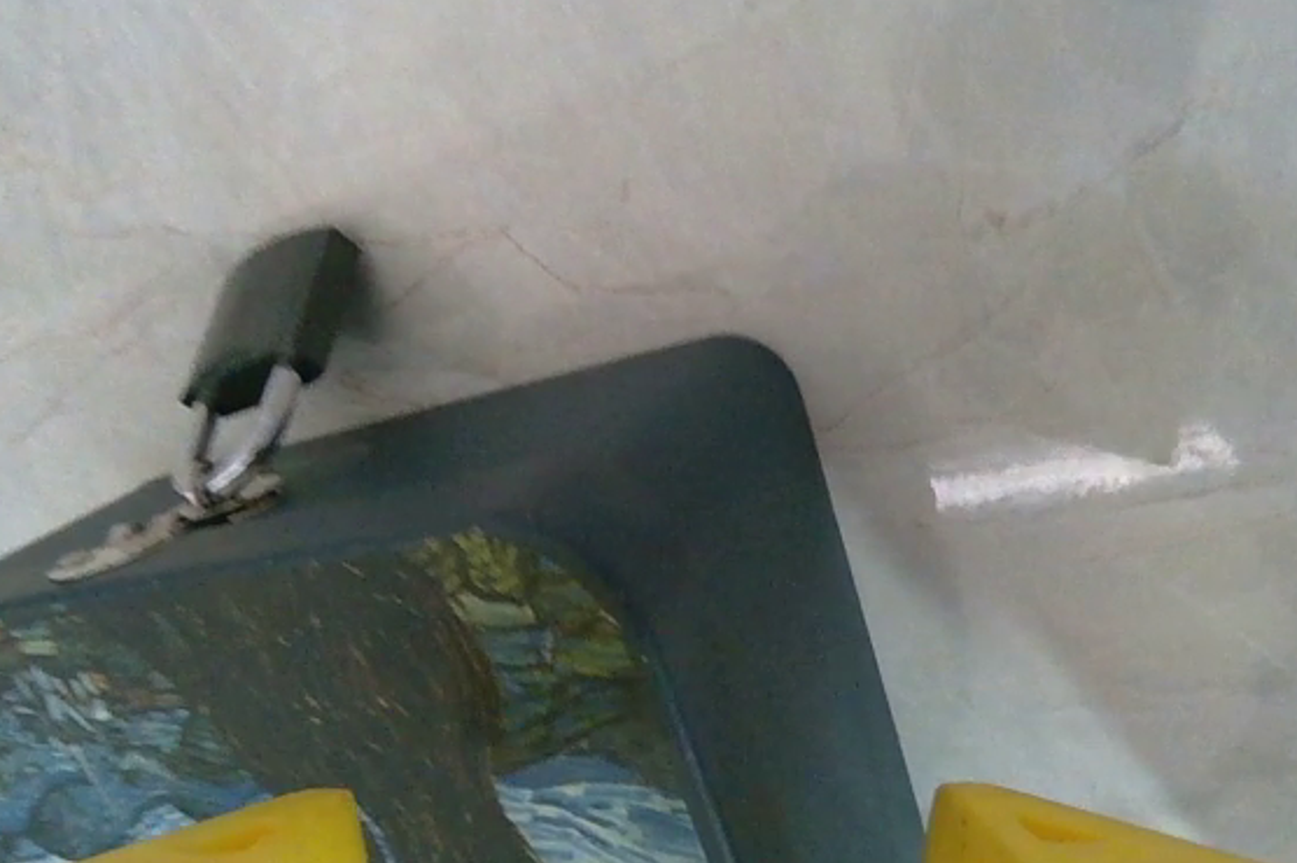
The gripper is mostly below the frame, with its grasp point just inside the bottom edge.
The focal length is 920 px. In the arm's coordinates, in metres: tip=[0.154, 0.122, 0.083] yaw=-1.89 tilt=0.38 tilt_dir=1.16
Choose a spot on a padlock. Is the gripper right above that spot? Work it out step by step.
Padlock: at (276, 318)
Where the gripper would land: (648, 819)
Offset right in the picture: about -0.085 m
Offset up in the picture: about 0.034 m
Picture right, in the arm's axes = (cos(yaw), sin(yaw)) = (cos(-1.89), sin(-1.89)) = (-0.314, -0.949)
Picture up, in the arm's axes = (-sin(yaw), cos(yaw)) = (0.949, -0.314)
Move = offset right * picture right + offset up * picture up = -0.085 * (-0.314, -0.949) + 0.034 * (0.949, -0.314) = (0.059, 0.070) m
New position = tip + move = (0.154, 0.122) + (0.059, 0.070) = (0.213, 0.192) m
Length of the move = sqrt(0.059^2 + 0.070^2) = 0.092 m
Lined up (within 0.02 m)? 0.092 >= 0.02, so no
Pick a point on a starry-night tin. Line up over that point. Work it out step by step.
Starry-night tin: at (754, 532)
Where the gripper would land: (648, 819)
Offset right in the picture: about 0.002 m
Offset up in the picture: about 0.019 m
Picture right, in the arm's axes = (cos(yaw), sin(yaw)) = (cos(-1.89), sin(-1.89)) = (-0.314, -0.949)
Picture up, in the arm's axes = (-sin(yaw), cos(yaw)) = (0.949, -0.314)
Move = offset right * picture right + offset up * picture up = 0.002 * (-0.314, -0.949) + 0.019 * (0.949, -0.314) = (0.017, -0.008) m
New position = tip + move = (0.154, 0.122) + (0.017, -0.008) = (0.171, 0.114) m
Length of the move = sqrt(0.017^2 + (-0.008)^2) = 0.019 m
Lined up already (within 0.02 m)? 0.019 < 0.02, so yes
